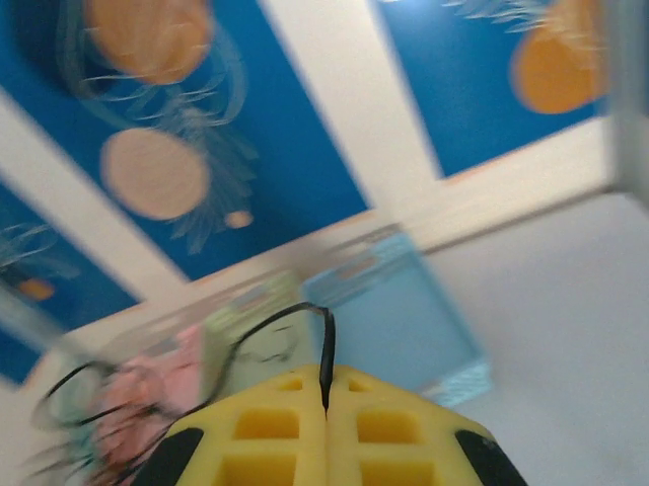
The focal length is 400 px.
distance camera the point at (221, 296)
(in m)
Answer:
0.854 m
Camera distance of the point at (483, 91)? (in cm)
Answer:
57.5 cm
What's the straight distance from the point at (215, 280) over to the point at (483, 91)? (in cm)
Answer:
59.9 cm
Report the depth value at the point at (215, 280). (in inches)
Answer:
32.5 in
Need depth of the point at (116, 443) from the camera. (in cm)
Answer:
71.2 cm
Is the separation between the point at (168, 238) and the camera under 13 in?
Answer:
No
